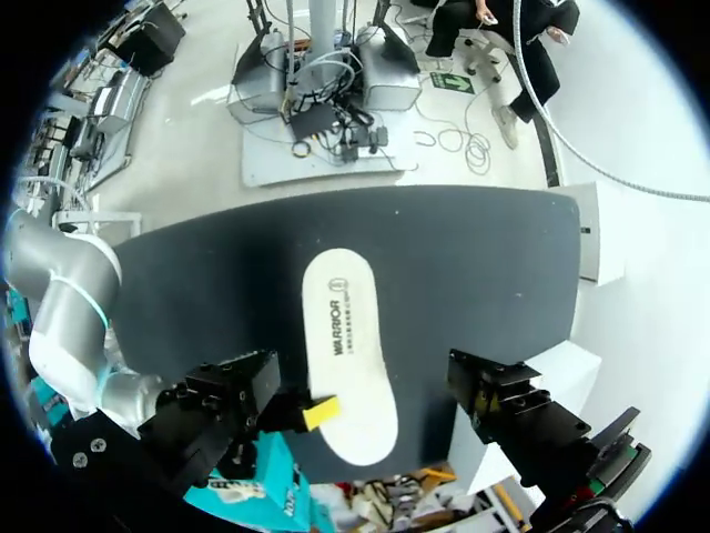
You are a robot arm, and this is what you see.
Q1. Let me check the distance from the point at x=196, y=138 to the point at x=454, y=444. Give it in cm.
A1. 165.5 cm.

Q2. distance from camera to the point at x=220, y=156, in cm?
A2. 90.6 cm.

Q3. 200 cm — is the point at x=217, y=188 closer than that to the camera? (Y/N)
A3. Y.

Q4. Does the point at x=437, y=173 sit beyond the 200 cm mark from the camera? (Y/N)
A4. N.

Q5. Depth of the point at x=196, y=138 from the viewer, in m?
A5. 0.869 m.

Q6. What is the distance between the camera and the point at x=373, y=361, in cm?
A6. 20.9 cm.

